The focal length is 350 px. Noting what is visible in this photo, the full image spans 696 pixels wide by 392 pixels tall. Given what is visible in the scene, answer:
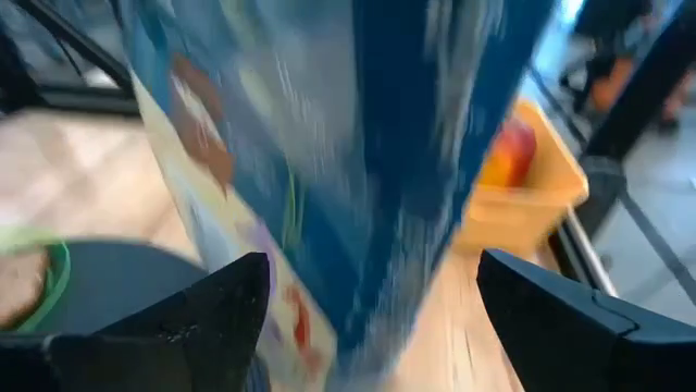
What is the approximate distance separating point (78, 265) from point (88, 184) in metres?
0.135

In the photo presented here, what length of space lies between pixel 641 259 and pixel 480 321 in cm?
166.7

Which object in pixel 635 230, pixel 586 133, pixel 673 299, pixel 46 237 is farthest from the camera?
pixel 586 133

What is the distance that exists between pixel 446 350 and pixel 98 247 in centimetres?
32.2

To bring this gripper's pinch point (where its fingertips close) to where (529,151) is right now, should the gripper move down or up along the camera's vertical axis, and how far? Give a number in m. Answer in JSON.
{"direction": "up", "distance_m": 0.065}

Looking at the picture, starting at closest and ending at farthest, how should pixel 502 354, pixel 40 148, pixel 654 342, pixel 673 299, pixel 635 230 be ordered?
pixel 654 342 → pixel 502 354 → pixel 40 148 → pixel 673 299 → pixel 635 230

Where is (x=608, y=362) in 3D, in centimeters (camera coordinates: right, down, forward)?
(4.7, 2.9, 6.2)

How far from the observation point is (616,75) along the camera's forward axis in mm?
2178

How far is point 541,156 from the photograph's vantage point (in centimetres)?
35.3

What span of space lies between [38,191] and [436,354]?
45.3 centimetres

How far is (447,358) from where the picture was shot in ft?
0.855

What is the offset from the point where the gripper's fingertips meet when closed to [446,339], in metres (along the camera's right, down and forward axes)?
(0.069, 0.091, 0.164)

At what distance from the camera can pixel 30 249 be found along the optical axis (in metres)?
0.315

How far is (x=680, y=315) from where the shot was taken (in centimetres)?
128.3

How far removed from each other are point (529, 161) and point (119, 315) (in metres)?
0.395

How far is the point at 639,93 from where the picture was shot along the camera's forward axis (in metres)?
1.032

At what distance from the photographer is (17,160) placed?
435 millimetres

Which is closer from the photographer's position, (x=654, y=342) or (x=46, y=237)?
(x=654, y=342)

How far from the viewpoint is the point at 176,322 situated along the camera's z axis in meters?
0.061

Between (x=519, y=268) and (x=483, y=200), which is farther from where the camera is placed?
(x=483, y=200)

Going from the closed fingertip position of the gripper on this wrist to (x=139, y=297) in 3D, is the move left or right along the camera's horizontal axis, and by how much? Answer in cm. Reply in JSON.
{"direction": "left", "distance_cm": 18.0}

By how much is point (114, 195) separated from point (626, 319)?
45.1cm

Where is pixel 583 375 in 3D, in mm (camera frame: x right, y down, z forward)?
(47, 34, 68)

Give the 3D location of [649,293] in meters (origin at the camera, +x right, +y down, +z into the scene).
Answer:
(1.185, 0.368, 1.351)

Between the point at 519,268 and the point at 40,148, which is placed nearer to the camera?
the point at 519,268

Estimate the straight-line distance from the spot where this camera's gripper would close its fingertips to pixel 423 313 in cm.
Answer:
20.4

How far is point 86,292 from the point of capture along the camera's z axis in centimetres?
29.0
